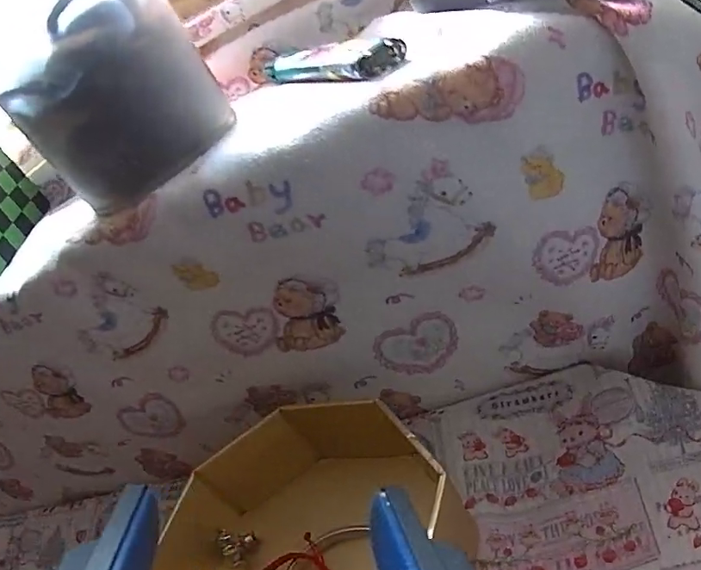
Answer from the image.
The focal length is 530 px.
The surface at column 648, row 125: less than 3.1 inches from camera? Answer yes or no. -> no
Need depth of the printed cloth at pixel column 699, row 556 from the camera. No need to be exact. Reply in plain English. If something is missing from the image, reply not visible. -> Roughly 6 inches from the viewpoint.
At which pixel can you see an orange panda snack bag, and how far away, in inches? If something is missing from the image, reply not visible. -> not visible
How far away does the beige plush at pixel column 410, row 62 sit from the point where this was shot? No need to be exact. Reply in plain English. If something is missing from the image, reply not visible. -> not visible
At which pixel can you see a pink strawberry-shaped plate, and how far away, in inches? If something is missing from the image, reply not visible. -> not visible
